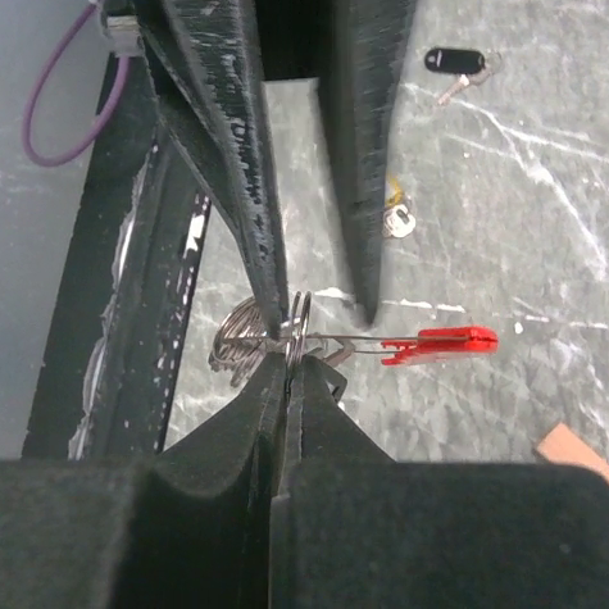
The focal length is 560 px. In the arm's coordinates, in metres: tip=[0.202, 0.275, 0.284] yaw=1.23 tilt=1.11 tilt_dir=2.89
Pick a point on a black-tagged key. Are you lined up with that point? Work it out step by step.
Black-tagged key: at (448, 60)
Going straight down, the gripper lands at: (370, 408)
Gap right in the picture ~ 0.071 m
Gap up in the picture ~ 0.282 m
Picture right, in the arm's axes = (cos(yaw), sin(yaw)) = (cos(1.23), sin(1.23)) = (0.334, 0.942)
Picture up, in the arm's axes = (-sin(yaw), cos(yaw)) = (-0.942, 0.334)
Move = gap right * picture right + gap up * picture up = 0.071 * (0.334, 0.942) + 0.282 * (-0.942, 0.334) = (-0.242, 0.161) m
Goal = tip + move = (0.202, 0.275) + (-0.242, 0.161) = (-0.040, 0.436) m
Distance to move = sqrt((-0.242)**2 + 0.161**2) = 0.291 m
Lined up (within 0.02 m)? 0.291 >= 0.02, so no
